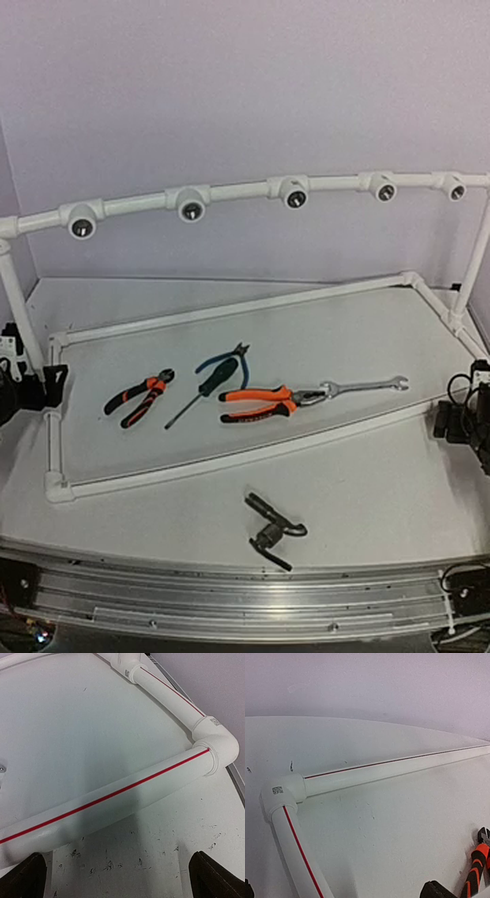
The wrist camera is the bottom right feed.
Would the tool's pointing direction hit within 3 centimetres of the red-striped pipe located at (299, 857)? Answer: nope
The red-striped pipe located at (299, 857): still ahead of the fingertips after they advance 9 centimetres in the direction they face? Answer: nope
